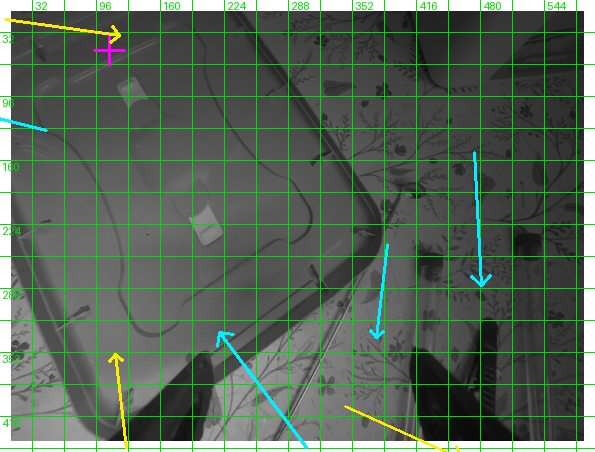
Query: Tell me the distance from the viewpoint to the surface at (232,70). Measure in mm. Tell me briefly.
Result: I'd estimate 232mm.
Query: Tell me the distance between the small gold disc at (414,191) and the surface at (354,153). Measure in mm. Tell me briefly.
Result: That's roughly 61mm.
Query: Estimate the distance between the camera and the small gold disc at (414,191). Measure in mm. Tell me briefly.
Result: 200mm from the camera.
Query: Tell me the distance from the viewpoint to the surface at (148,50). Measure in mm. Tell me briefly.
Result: Roughly 239mm from the viewpoint.
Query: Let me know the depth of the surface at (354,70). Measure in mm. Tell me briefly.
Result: Close to 238mm.
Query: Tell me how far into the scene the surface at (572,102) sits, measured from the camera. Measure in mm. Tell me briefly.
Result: It's roughly 226mm from the lens.
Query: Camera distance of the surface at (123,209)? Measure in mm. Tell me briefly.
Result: Estimated at 204mm.
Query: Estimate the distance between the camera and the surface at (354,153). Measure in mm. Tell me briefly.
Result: It's roughly 218mm from the lens.
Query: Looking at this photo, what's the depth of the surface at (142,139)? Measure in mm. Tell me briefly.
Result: 218mm from the camera.
